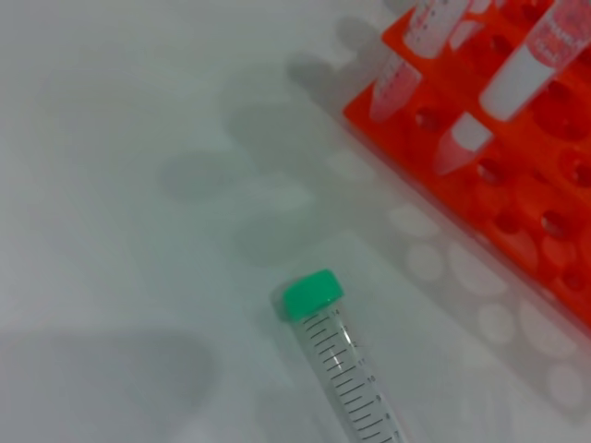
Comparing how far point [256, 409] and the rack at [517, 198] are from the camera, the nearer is point [256, 409].
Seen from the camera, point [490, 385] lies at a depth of 22.1 cm.
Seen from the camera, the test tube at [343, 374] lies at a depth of 20.1 cm.
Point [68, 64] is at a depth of 23.2 cm.
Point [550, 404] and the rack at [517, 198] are 8.8 cm apart.
